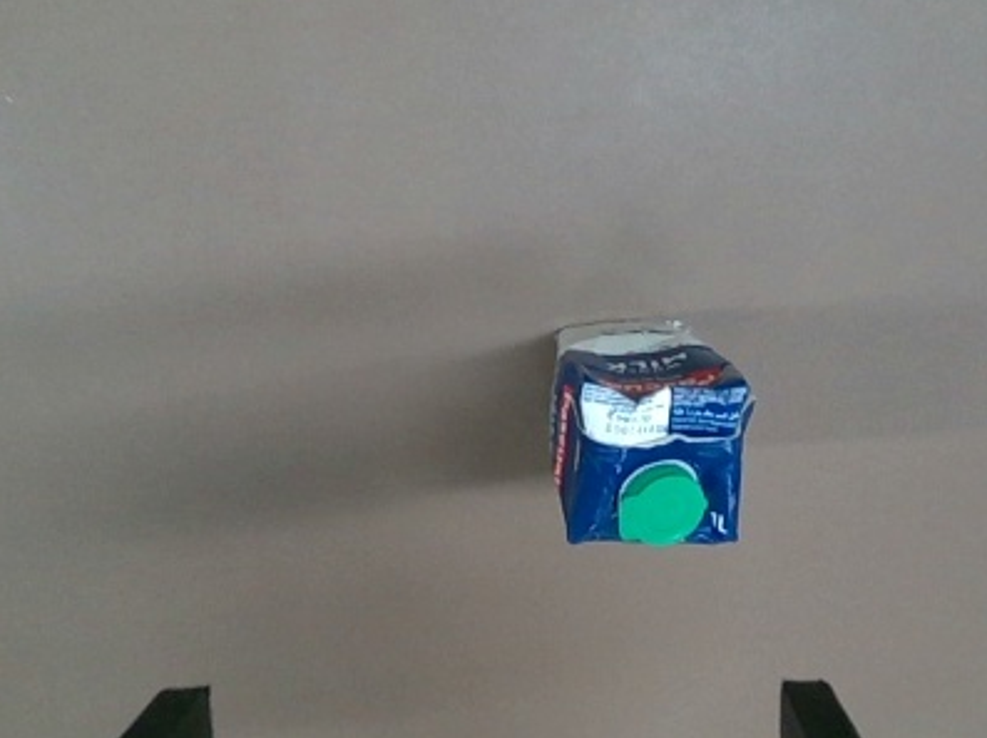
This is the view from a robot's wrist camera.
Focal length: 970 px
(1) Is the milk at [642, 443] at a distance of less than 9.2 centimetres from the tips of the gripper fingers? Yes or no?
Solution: no
